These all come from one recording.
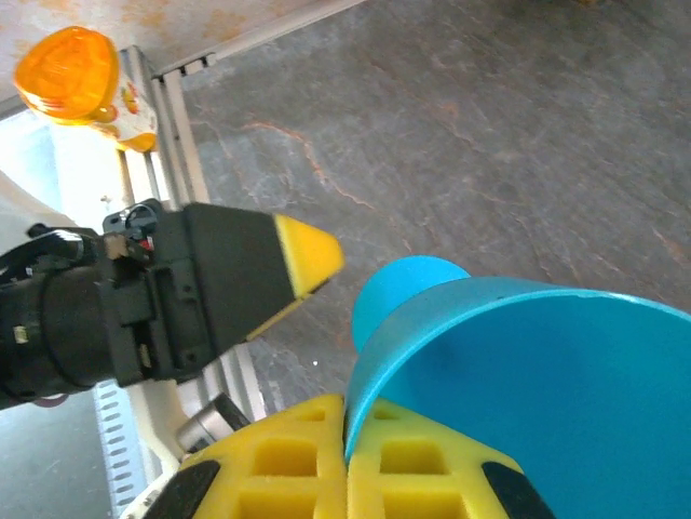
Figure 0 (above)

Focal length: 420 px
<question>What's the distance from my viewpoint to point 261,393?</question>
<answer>~15.5 inches</answer>
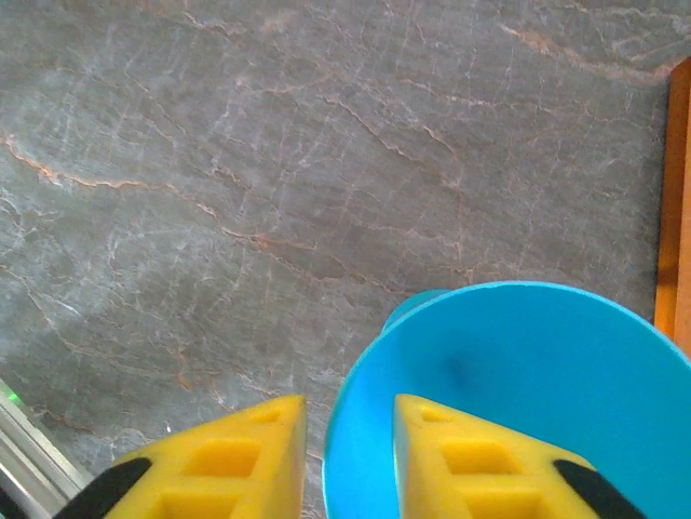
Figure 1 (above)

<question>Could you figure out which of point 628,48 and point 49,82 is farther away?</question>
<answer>Point 49,82</answer>
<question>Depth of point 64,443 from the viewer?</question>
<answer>~10.8 inches</answer>
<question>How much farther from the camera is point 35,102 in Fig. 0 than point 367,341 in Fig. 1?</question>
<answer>5.0 inches</answer>
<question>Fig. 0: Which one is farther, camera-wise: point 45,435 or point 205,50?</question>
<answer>Point 205,50</answer>
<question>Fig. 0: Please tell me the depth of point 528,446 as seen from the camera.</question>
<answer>~4.8 inches</answer>
